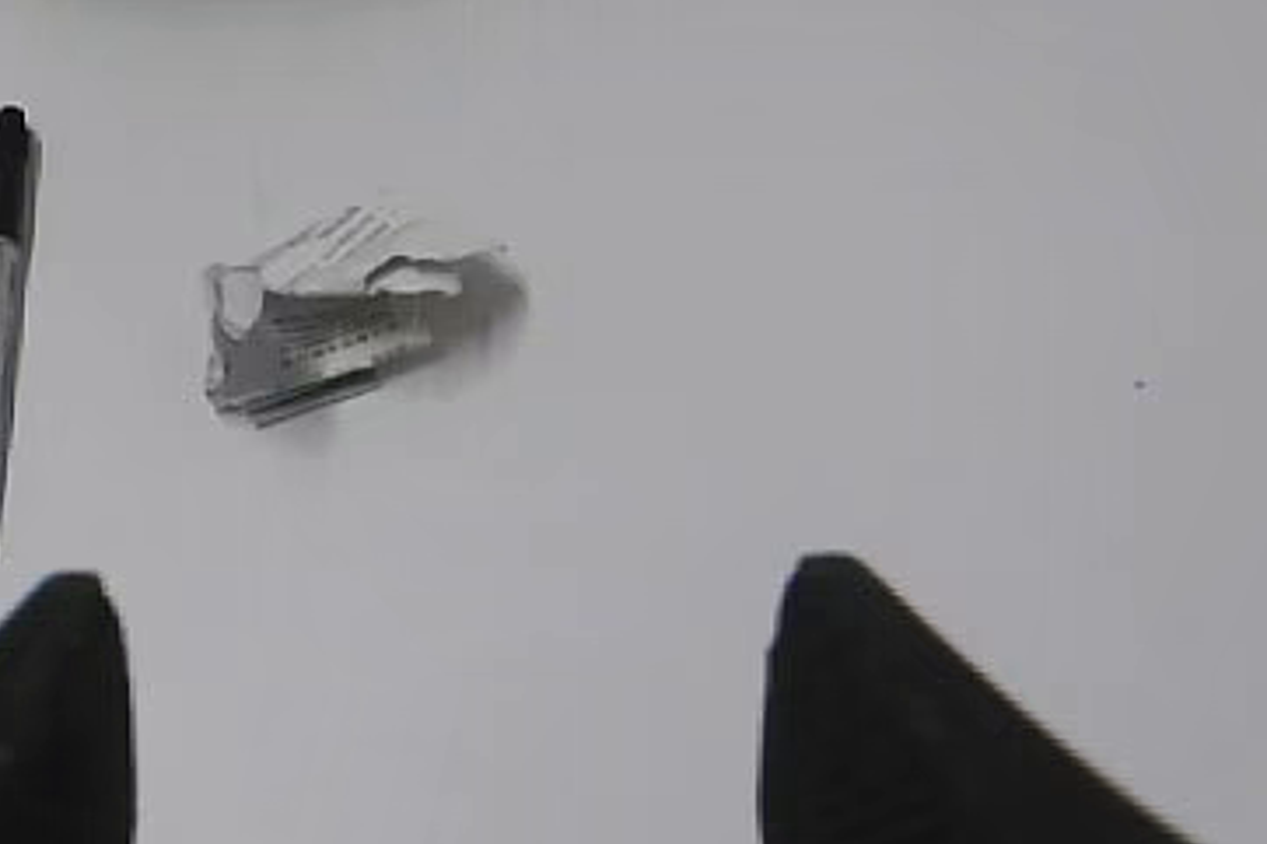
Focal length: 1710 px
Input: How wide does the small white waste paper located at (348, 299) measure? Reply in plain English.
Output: The span of the small white waste paper located at (348, 299) from edge to edge is 4.2 cm.
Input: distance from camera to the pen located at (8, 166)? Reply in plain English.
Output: Seen from the camera, the pen located at (8, 166) lies at a depth of 45.3 cm.
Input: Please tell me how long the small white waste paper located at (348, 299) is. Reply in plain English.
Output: At full length, the small white waste paper located at (348, 299) measures close to 7.1 cm.
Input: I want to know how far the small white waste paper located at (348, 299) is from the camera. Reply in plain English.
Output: From where the picture was taken, the small white waste paper located at (348, 299) is about 40.8 cm away.
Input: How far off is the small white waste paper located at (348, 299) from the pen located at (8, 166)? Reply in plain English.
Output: Straight-line distance, the pen located at (8, 166) to the small white waste paper located at (348, 299): 10.9 cm.
